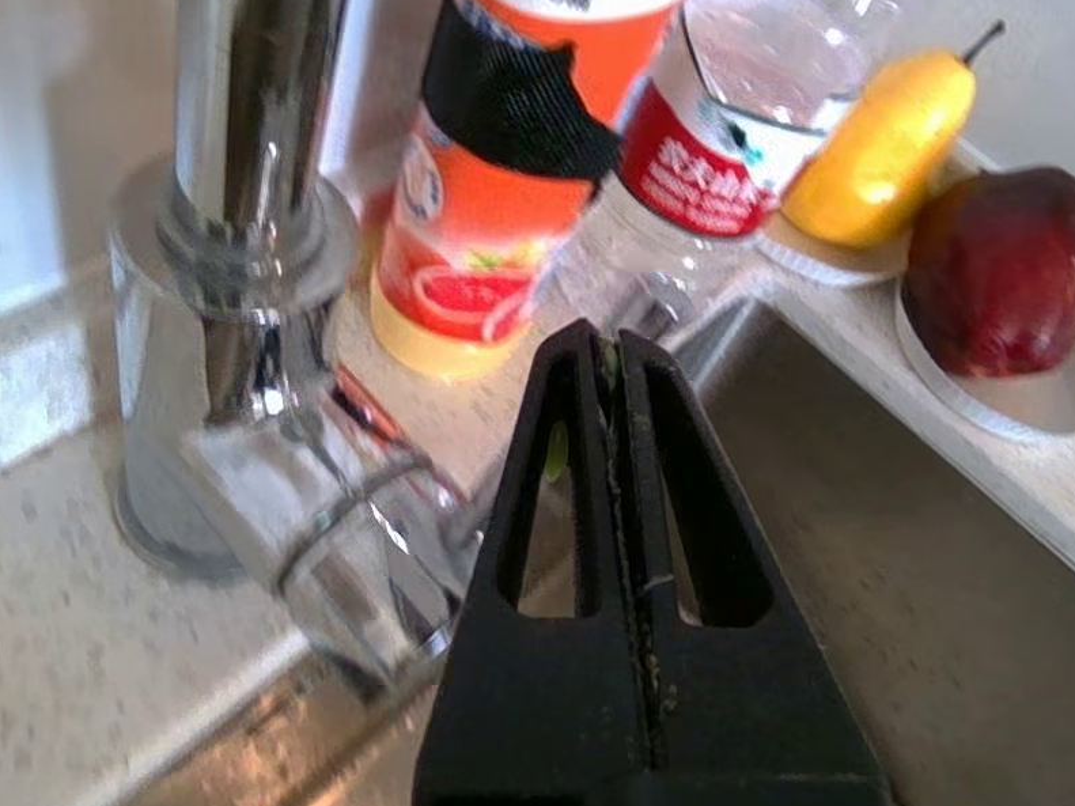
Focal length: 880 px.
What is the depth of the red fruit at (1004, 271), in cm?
35.3
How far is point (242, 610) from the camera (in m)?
0.226
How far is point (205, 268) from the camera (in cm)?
15.2
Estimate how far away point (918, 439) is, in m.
0.374
